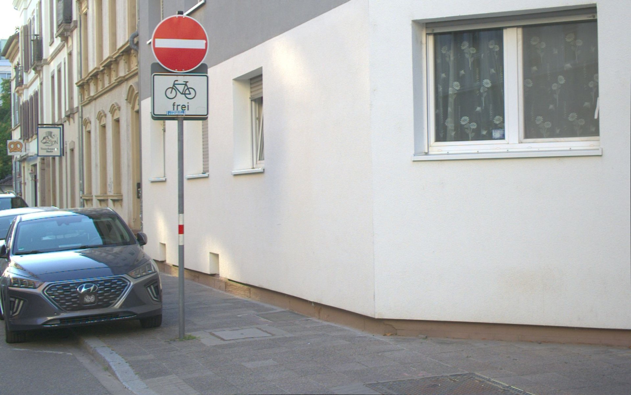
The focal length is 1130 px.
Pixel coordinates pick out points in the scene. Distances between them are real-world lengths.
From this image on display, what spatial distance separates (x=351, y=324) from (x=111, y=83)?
18.7 metres

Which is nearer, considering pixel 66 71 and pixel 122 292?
pixel 122 292

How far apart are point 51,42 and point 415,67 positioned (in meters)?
35.3

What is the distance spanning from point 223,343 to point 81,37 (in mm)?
24647

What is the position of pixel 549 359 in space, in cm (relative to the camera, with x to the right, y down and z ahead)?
(207, 145, 990)

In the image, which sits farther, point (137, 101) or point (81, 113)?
point (81, 113)

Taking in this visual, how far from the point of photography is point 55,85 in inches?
1723

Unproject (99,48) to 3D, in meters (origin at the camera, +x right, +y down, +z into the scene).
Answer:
(-6.08, -4.09, 31.95)

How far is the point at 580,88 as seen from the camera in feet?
34.6

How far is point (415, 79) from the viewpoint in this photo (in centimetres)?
1088

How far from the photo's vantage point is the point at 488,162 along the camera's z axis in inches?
413

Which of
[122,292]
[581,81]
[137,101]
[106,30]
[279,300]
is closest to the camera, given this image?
[581,81]

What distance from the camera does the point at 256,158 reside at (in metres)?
16.2

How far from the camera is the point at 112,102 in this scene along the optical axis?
29636 mm

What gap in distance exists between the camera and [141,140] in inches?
1007

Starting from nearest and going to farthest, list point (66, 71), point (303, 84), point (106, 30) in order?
1. point (303, 84)
2. point (106, 30)
3. point (66, 71)

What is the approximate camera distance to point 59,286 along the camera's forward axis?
12196 mm

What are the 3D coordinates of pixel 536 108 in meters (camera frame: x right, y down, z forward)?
(2.12, -0.80, 10.70)

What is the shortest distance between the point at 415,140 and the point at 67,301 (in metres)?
4.22

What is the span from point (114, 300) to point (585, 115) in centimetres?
537

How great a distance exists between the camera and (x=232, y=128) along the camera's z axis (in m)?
16.8

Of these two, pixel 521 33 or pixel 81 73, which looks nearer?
pixel 521 33

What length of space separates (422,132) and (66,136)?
2950cm
